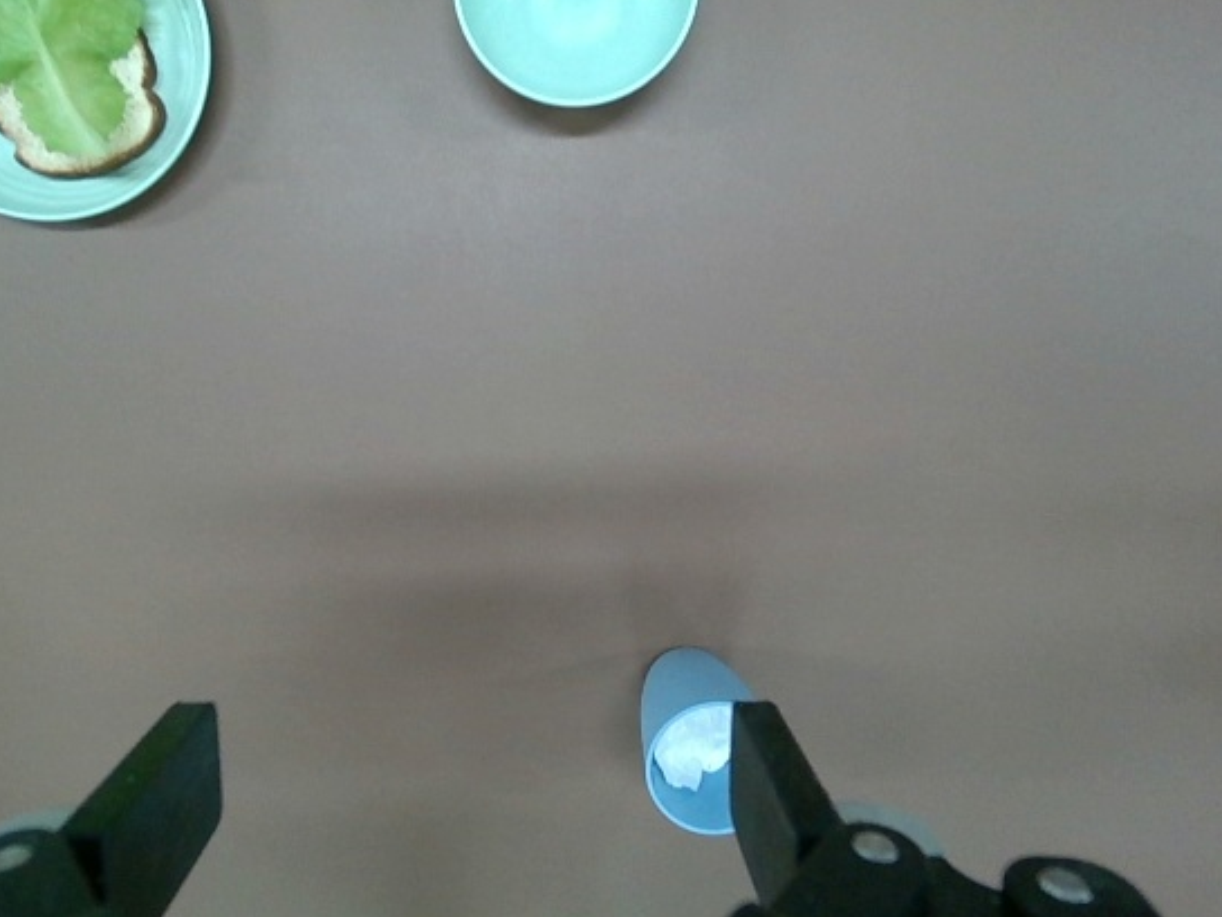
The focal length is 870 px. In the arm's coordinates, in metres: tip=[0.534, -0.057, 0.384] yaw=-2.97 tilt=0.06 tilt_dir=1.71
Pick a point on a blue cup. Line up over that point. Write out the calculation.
Blue cup: pixel (687, 684)
Where the gripper would land: (516, 400)
Offset right in the picture ≈ 0.098 m
Offset up in the picture ≈ -0.162 m
Picture right, in the arm's axes = (cos(yaw), sin(yaw)) = (cos(-2.97), sin(-2.97)) = (-0.985, -0.171)
Picture up, in the arm's axes = (-sin(yaw), cos(yaw)) = (0.171, -0.985)
Move = offset right × picture right + offset up × picture up = 0.098 × (-0.985, -0.171) + (-0.162) × (0.171, -0.985) = (-0.124, 0.143) m
Target = tip + move = (0.534, -0.057) + (-0.124, 0.143) = (0.410, 0.086) m
Distance to move = √((-0.124)² + 0.143²) = 0.189 m
Lined up already (within 0.02 m)? 0.189 ≥ 0.02, so no
